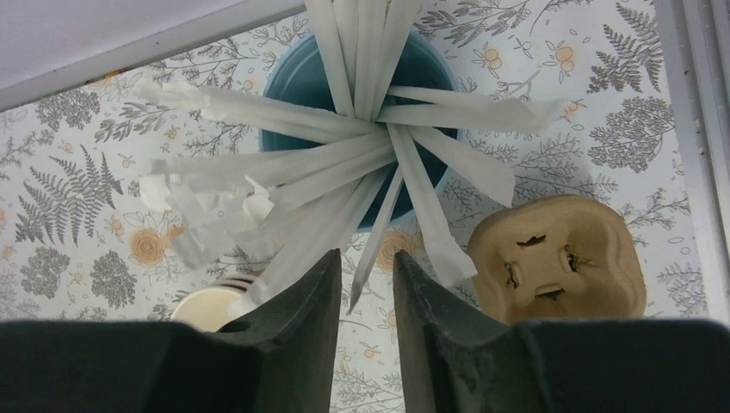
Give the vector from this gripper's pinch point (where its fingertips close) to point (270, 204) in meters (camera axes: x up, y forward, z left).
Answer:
(0.021, -0.002, 0.038)

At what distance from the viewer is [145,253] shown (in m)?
0.391

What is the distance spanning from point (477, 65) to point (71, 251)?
1.524 feet

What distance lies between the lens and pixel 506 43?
0.310 metres

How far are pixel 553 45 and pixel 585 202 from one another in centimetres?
14.4

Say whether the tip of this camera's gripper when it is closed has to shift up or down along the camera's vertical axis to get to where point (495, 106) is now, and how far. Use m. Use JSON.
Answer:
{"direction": "up", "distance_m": 0.053}

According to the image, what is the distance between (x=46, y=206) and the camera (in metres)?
0.409

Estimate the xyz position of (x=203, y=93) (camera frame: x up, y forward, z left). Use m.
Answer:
(0.049, 0.153, 0.068)

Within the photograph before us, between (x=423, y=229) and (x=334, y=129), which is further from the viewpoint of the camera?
(x=334, y=129)

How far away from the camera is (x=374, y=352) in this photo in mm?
355

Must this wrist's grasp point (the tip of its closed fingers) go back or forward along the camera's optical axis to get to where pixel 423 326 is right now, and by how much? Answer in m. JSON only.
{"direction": "back", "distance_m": 0.074}

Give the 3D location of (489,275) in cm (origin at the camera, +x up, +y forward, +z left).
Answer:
(-4.6, 26.1, -8.5)

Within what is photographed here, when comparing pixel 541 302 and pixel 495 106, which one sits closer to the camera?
pixel 495 106

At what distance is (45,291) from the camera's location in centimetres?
42.0

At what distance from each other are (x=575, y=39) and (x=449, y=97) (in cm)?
22.0

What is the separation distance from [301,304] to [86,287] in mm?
441

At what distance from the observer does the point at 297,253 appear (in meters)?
0.153

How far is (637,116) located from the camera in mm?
297

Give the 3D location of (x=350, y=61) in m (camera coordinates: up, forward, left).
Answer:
(0.077, 0.192, 0.009)

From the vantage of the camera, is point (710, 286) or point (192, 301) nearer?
point (192, 301)

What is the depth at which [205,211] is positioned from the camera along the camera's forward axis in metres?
0.146

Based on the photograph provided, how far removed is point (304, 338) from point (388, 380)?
317 millimetres

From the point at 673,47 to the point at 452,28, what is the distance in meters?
0.175

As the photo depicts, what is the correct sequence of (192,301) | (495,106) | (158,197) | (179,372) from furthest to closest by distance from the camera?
(192,301)
(158,197)
(495,106)
(179,372)

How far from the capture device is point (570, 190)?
1.022ft

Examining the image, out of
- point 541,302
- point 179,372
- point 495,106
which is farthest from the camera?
point 541,302

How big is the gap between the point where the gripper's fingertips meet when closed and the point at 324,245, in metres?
0.024
